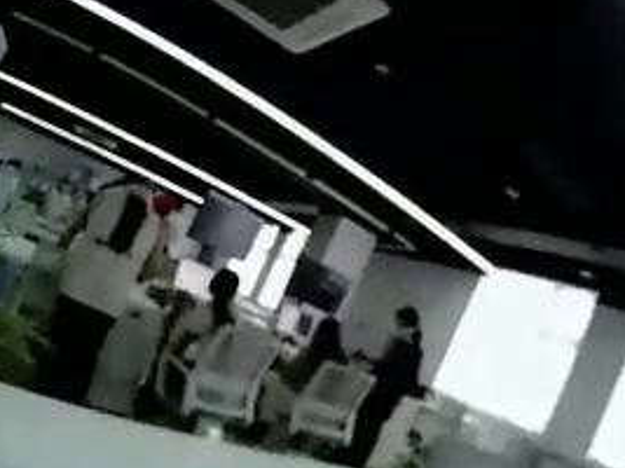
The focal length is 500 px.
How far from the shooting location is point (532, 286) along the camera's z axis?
507.7cm

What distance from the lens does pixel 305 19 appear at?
243.2 centimetres

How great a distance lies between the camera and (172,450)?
87.5cm

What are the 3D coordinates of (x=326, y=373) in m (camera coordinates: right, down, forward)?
(0.079, 0.853, 2.963)

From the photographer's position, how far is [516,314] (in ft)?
16.54

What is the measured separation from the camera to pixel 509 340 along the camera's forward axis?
16.210 feet

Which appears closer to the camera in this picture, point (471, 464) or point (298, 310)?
point (471, 464)

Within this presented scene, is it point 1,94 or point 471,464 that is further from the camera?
point 1,94

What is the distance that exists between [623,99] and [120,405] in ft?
11.23

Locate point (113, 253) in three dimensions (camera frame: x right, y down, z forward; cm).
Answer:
(-104.6, 6.5, 245.7)

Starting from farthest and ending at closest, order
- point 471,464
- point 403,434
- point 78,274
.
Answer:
1. point 403,434
2. point 78,274
3. point 471,464

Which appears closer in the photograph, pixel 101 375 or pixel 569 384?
pixel 101 375

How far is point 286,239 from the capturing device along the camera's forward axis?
17.394 feet

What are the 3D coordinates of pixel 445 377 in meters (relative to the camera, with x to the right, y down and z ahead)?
(1.497, 1.612, 5.267)

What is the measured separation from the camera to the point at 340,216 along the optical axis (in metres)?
5.30

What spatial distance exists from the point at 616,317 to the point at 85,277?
457.0 cm

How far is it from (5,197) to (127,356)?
237.5cm

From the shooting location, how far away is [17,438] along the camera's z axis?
2.034 feet

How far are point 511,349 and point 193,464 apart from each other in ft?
15.49

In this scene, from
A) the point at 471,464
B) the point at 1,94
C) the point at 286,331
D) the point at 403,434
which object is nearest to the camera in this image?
the point at 471,464

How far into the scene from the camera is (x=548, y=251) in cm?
427.0

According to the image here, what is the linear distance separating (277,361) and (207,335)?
104.1cm

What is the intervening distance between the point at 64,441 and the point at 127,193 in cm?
196.4
